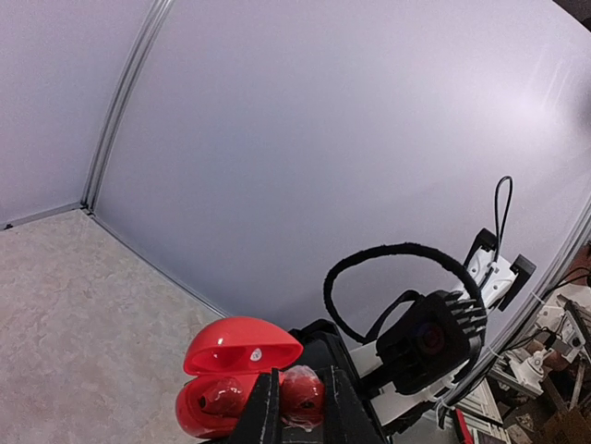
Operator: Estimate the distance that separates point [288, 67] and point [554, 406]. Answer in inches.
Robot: 165.7 inches.
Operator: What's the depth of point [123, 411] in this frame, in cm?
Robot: 34.4 centimeters.
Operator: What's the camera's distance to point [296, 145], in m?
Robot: 0.606 meters.
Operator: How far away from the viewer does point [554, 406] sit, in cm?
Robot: 244.8 centimeters.
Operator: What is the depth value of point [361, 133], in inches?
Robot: 22.6 inches.
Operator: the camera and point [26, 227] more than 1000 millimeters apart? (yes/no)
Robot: No.
